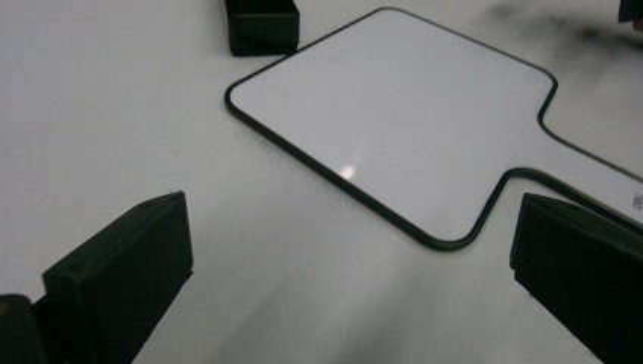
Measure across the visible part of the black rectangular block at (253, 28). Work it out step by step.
Actual size ≈ 4.8 cm
Opposite edges: (228, 28), (299, 28)
Size in pixels = 299 − 228 = 71 px
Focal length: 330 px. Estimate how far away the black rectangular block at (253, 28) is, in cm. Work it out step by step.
Depth = focal length × actual size / size in pixels = 330 × 4.8 / 71 = 22.3 cm
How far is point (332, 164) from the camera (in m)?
0.174
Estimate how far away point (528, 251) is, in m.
0.080
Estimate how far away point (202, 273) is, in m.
0.134
